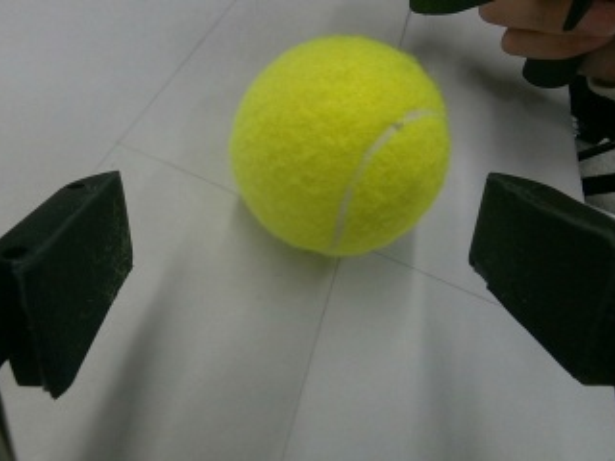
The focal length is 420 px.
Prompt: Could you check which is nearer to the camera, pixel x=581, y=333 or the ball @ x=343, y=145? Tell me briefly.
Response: That's pixel x=581, y=333.

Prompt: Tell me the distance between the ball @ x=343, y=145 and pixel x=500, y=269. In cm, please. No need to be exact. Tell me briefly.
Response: It's about 5 centimeters.

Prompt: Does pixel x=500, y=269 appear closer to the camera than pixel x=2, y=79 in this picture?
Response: yes

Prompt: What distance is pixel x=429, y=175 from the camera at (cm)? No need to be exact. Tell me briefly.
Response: 11 centimeters from the camera.

